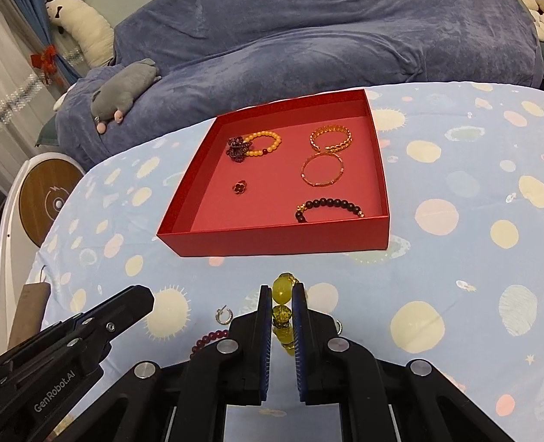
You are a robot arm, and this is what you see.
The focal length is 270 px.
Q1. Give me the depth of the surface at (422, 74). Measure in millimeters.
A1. Looks like 691 millimeters.

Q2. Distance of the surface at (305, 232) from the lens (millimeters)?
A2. It's roughly 232 millimeters from the lens.

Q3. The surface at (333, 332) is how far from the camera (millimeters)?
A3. That's 82 millimeters.

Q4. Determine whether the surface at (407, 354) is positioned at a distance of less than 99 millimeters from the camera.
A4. No

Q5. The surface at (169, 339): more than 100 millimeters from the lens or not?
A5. Yes

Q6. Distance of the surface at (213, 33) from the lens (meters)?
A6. That's 1.08 meters.

